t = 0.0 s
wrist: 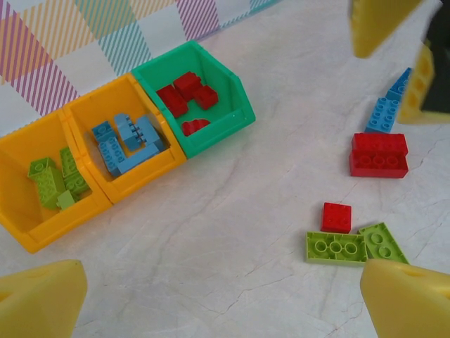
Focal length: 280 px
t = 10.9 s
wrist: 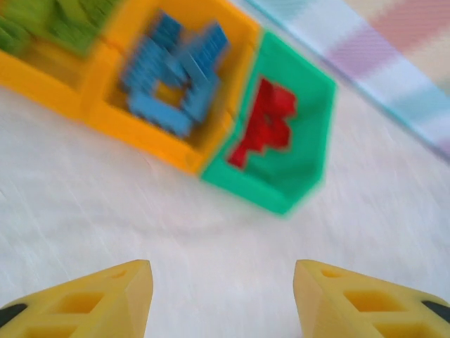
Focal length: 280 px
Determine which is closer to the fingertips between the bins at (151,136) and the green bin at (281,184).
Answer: The bins
